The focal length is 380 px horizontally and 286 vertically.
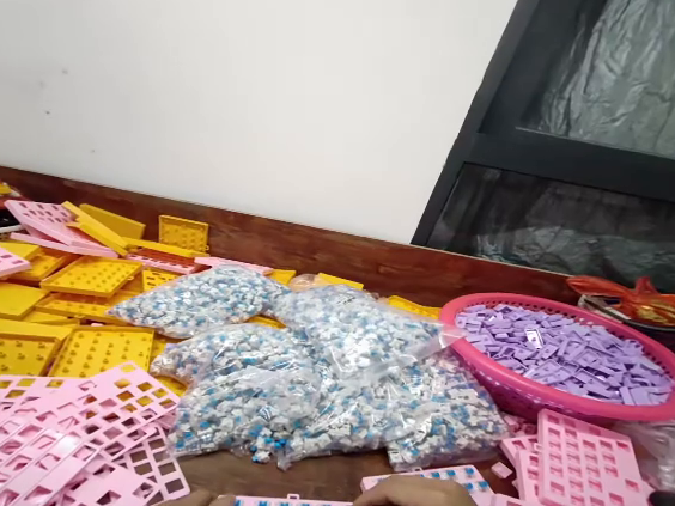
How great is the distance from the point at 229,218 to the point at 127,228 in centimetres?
22.7

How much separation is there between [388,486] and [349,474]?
0.375 feet

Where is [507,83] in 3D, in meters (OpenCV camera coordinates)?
(0.273, -0.355, 0.682)

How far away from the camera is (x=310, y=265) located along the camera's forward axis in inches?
32.33

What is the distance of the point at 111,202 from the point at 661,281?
1.281m

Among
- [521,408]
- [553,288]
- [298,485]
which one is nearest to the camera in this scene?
[298,485]

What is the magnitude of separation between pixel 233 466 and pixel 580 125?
3.212 ft

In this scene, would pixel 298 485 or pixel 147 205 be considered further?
pixel 147 205

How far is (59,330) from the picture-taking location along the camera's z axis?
48.8cm

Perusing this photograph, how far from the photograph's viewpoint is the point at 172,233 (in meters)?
0.830

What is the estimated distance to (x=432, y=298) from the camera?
32.92 inches

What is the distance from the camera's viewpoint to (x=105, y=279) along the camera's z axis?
2.072ft

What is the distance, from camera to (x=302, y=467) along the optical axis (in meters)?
0.363

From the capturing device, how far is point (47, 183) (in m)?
0.822

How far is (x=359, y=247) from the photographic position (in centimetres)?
78.3

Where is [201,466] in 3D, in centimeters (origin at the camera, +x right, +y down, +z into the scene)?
(-13.7, 28.5, 34.1)

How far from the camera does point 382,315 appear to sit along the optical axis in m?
0.534

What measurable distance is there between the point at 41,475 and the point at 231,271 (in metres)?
0.437

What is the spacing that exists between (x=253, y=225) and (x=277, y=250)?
85mm

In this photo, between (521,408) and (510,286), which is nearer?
(521,408)

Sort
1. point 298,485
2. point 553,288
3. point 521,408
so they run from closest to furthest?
1. point 298,485
2. point 521,408
3. point 553,288

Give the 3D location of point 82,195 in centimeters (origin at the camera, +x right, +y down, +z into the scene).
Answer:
(-53.8, -15.6, 82.3)
